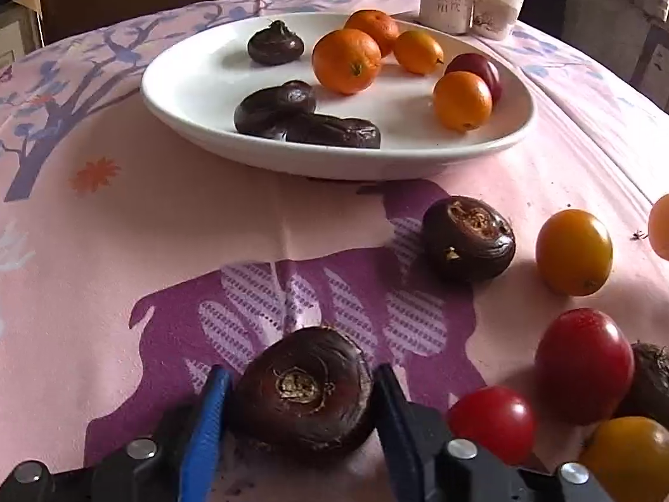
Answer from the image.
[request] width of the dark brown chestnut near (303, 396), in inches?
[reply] Just about 1.5 in.
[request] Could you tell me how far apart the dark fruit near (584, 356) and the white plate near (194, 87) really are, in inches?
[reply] Somewhere around 10.4 in.
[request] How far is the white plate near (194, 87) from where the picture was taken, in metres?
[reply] Estimated at 0.237 m.
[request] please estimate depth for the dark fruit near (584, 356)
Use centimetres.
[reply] About 9.8 cm from the camera.
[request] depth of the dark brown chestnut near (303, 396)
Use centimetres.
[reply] The depth is 10.4 cm.
